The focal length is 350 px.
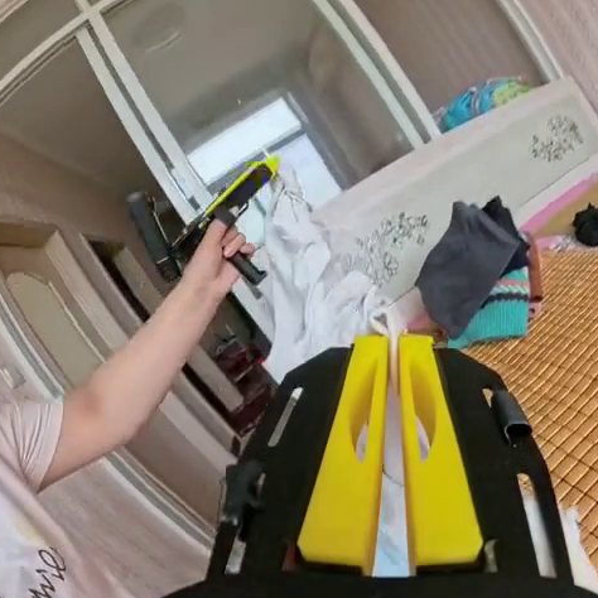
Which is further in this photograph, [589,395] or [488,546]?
[589,395]

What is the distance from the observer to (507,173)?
1.326 metres

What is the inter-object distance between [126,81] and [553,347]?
178.7 cm

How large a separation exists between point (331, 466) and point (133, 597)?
4.622 feet

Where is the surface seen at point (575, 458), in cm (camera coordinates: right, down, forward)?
(42.5, 25.0, 40.0)

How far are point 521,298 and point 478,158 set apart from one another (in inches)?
32.75

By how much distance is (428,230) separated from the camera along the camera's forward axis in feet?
4.349

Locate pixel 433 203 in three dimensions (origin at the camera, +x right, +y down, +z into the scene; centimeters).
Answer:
(52.0, -39.2, 132.1)

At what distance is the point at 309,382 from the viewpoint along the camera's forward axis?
9.5 cm

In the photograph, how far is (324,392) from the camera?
0.091m

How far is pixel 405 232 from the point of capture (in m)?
1.323

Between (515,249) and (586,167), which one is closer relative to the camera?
(515,249)

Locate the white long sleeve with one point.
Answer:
(312, 285)

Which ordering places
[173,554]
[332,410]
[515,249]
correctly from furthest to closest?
[173,554] → [515,249] → [332,410]

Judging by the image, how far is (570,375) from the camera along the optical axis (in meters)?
0.552

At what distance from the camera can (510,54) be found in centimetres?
145.0

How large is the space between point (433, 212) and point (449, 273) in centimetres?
47.7

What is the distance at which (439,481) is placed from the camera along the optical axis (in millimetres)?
62
